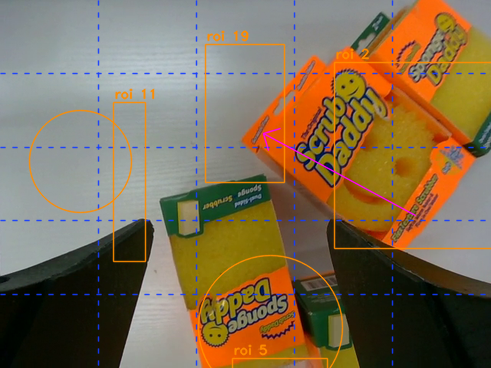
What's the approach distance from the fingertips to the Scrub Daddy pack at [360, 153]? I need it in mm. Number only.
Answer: 83
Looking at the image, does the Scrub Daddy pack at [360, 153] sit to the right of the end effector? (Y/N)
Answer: Y
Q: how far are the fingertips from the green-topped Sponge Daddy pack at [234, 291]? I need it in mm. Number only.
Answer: 63
